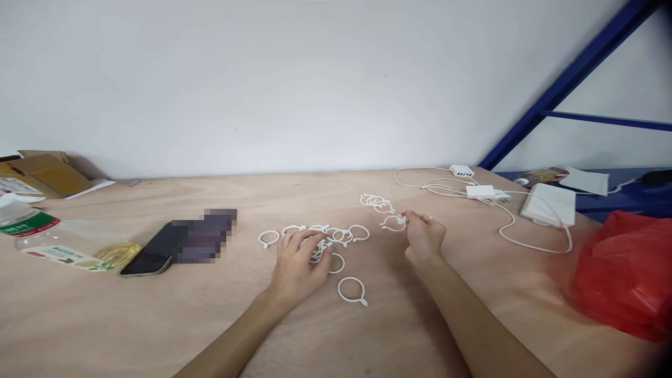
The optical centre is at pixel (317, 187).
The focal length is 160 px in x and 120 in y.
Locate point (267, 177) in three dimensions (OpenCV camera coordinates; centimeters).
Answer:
(-19.4, -5.0, 62.5)

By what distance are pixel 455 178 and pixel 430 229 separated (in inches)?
17.42

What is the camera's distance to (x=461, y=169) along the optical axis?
595mm

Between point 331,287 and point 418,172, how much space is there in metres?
0.58

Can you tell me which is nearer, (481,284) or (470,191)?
(481,284)

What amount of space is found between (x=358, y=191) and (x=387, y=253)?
0.804 ft

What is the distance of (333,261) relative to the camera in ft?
1.02

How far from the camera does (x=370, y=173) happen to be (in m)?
0.62

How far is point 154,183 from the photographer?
59.3 centimetres

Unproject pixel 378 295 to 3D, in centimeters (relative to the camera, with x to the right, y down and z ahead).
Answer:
(9.5, 22.7, 25.8)

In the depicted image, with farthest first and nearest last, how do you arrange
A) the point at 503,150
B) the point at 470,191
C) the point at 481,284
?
the point at 503,150, the point at 470,191, the point at 481,284

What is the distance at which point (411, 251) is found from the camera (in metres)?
0.27

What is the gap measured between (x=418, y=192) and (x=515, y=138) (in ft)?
1.47

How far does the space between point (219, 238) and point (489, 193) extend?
28.57 inches

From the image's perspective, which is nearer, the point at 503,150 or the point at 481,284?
the point at 481,284

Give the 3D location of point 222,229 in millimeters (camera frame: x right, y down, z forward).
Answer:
(-236, 137, 400)

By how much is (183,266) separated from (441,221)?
1.879 feet

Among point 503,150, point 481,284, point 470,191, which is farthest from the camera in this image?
point 503,150

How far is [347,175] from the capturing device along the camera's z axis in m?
0.61

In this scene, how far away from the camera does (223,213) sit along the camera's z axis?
405 mm

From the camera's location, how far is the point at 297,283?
225 millimetres

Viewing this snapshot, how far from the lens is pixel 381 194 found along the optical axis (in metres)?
0.49
